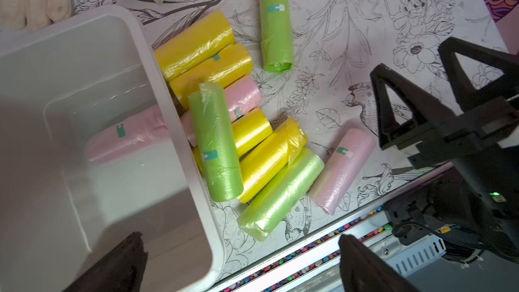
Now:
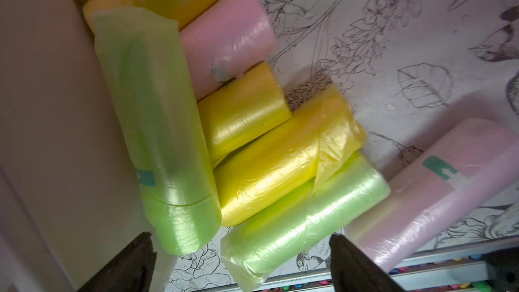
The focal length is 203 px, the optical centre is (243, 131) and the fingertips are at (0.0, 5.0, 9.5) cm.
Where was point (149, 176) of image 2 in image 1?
[214, 153]
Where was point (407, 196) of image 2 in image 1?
[332, 167]
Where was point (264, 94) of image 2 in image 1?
[259, 121]
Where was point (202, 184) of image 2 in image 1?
[238, 162]
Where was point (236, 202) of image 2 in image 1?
[250, 181]
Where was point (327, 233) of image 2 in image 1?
[299, 194]
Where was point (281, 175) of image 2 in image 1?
[272, 162]
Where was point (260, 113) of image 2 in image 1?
[259, 129]
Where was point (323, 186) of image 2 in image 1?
[292, 166]
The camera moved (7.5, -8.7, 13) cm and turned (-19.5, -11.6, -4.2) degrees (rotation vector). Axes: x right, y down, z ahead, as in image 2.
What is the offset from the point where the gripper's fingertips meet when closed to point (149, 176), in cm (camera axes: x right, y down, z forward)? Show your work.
Match in image 1: (214, 153)
Lens distortion: small
Without the rotation = (214, 153) rotated by (19.5, 11.6, 4.2) degrees = (257, 82)
Disparity in x = 257 - 149 = 108 px
Pixels from centre = 257 - 243 = 14 px
Depth = (focal length × move right - pixels from centre × move ahead) / disparity = (203 × 7.5 - 14 × 13) / 108 = (1522.5 - 182) / 108 = 1340.5 / 108 = 12.4 cm
Right of the camera ≈ -5.7 cm
Down from the camera ≈ 2.6 cm
From the fingertips = (right, down, depth) - fingertips = (-5.7, 2.6, 12.4) - (0.0, 5.0, 9.5) = (-5.7, -2.4, 2.9) cm
Between the fingers? no
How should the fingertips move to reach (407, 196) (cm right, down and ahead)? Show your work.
Match in image 1: (332, 167)
Lens distortion: small
Without the rotation = (332, 167) rotated by (19.5, 11.6, 4.2) degrees = (385, 106)
Disparity in y = 106 - 196 = -90 px
Pixels from centre = 106 - 131 = -25 px
Depth = (focal length × move down - pixels from centre × move ahead) / disparity = (203 × (-8.7) - (-25) × 13) / (-90) = (-1766.1 - (-325)) / (-90) = -1441.1 / (-90) = 16.0 cm
Right of the camera ≈ 13.1 cm
Down from the camera ≈ 4.8 cm
From the fingertips = (right, down, depth) - fingertips = (13.1, 4.8, 16.0) - (0.0, 5.0, 9.5) = (13.1, -0.2, 6.5) cm
Between the fingers? no
